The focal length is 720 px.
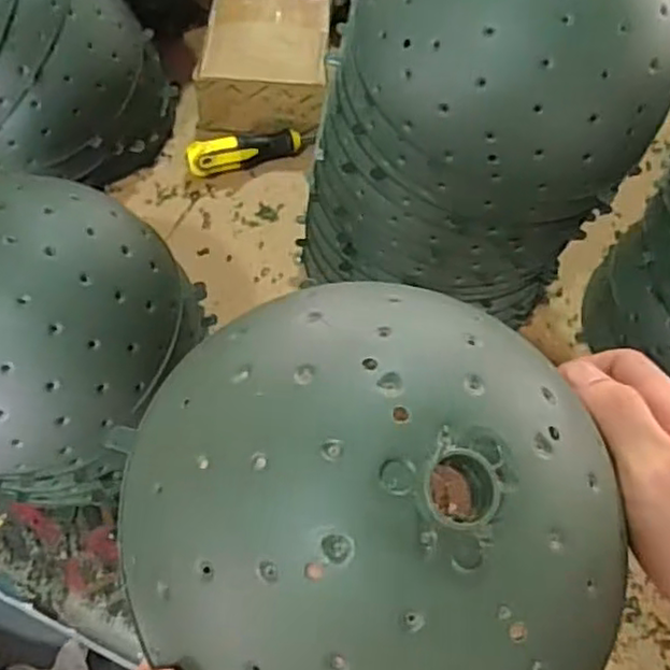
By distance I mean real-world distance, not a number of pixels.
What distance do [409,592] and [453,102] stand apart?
0.900 ft

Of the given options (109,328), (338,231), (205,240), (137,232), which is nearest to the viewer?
(109,328)

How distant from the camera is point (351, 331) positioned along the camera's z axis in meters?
0.252

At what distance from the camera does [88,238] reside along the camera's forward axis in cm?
43.0

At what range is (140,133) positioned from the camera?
26.12 inches

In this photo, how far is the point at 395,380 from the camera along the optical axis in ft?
0.781

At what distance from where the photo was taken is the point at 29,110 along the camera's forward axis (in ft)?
1.838

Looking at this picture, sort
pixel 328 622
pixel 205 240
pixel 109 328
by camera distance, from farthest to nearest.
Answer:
pixel 205 240
pixel 109 328
pixel 328 622

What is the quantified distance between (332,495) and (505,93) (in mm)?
256

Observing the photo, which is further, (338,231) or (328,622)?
(338,231)

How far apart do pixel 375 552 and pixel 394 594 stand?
0.043 ft

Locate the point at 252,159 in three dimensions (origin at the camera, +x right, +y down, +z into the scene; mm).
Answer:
(-79, -168, 680)

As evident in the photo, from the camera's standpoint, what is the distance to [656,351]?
21.64 inches

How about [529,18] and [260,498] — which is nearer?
[260,498]

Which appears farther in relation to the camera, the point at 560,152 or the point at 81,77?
the point at 81,77

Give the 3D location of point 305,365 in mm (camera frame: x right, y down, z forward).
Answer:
(-10, 10, 245)

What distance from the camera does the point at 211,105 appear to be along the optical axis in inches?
26.71

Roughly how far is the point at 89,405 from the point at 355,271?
0.229 meters

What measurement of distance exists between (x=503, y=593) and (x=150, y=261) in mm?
320

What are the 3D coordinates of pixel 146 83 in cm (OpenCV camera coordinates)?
(-17.5, -23.4, 65.5)

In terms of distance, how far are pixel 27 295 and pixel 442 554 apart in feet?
0.953

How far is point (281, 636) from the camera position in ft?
0.719

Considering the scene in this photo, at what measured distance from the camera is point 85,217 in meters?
0.437
